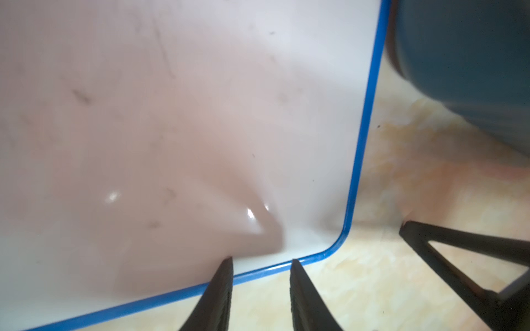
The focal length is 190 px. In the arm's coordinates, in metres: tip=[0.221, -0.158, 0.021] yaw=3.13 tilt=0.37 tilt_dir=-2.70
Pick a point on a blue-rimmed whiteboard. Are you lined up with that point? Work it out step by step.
Blue-rimmed whiteboard: pixel (171, 115)
Where the gripper would land: (256, 252)
Offset right in the picture: about -0.033 m
Offset up in the picture: about 0.072 m
Picture right, in the arm's axes = (cos(yaw), sin(yaw)) = (cos(3.13), sin(3.13)) = (-1.000, 0.012)
Picture up, in the arm's axes = (-sin(yaw), cos(yaw)) = (-0.012, -1.000)
Move = offset right * picture right + offset up * picture up = -0.033 * (-1.000, 0.012) + 0.072 * (-0.012, -1.000) = (0.032, -0.072) m
Goal = tip + move = (0.221, -0.158) + (0.032, -0.072) = (0.253, -0.230) m
Distance to move = sqrt(0.032^2 + (-0.072)^2) = 0.079 m
Lined up (within 0.02 m)? 0.079 >= 0.02, so no
